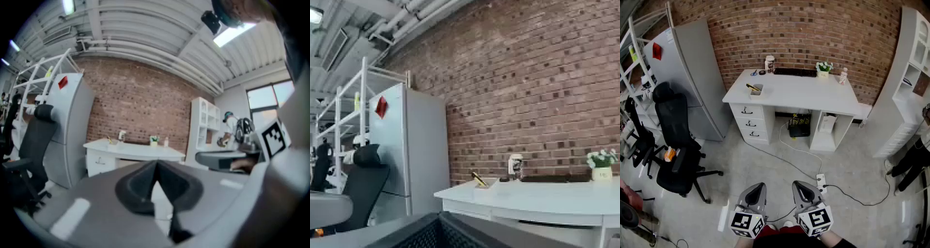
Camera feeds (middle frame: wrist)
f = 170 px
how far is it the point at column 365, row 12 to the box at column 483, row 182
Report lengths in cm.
A string stretched from the point at column 365, row 12 to the box at column 483, row 182 would measure 252.0 cm.
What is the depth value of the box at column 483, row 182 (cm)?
Seen from the camera, the box at column 483, row 182 lies at a depth of 84.8 cm.
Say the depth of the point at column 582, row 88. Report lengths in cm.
From the viewpoint of this photo, the point at column 582, row 88 is 104.1 cm away.
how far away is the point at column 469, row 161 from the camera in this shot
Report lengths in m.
The point at column 469, row 161 sits 1.479 m from the camera.
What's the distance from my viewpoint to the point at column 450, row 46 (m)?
The point at column 450, row 46 is at a depth of 1.709 m.
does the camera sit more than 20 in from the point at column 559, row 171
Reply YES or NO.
YES
